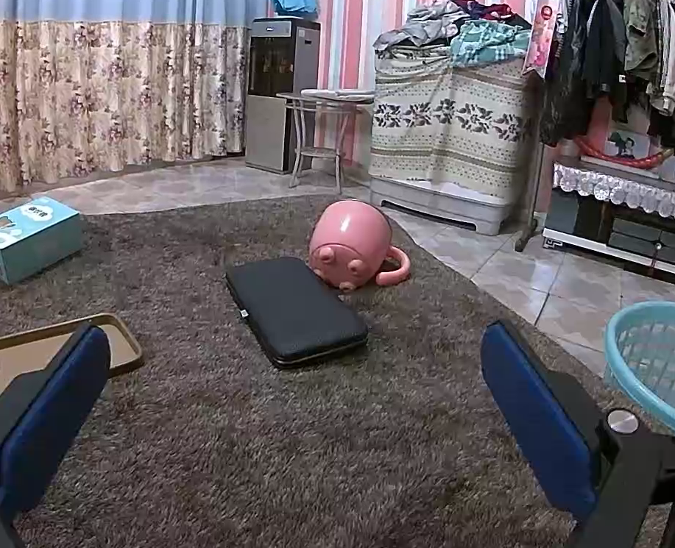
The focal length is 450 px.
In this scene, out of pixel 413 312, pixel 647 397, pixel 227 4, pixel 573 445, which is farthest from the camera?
pixel 227 4

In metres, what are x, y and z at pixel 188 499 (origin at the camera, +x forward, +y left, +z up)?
(0.219, 0.077, -0.127)

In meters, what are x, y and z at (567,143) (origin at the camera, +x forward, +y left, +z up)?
(2.076, -1.210, 0.625)

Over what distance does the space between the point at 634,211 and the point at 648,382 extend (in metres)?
1.674

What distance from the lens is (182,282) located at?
1.431 ft

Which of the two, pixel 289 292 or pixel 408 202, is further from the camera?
pixel 408 202

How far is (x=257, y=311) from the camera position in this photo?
38.1 cm

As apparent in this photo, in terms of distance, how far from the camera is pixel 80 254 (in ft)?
1.461

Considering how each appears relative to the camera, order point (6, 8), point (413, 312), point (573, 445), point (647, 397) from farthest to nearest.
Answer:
point (6, 8)
point (413, 312)
point (647, 397)
point (573, 445)

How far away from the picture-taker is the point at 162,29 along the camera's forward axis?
2.356 meters

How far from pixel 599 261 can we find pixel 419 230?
0.920 meters

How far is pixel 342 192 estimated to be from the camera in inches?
103.39

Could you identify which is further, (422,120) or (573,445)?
(422,120)

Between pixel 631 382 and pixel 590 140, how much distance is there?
2205 millimetres

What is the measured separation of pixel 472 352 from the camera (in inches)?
14.67

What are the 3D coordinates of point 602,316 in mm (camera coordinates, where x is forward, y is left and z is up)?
(1469, -972, -191)

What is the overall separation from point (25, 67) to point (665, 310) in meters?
2.657

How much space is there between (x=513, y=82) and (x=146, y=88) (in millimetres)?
2107

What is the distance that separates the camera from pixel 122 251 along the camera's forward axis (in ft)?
1.529

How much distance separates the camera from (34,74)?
1.848 m

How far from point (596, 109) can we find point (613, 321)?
2.066 m

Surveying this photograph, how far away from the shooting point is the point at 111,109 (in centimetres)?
233.1

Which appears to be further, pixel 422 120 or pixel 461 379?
pixel 422 120
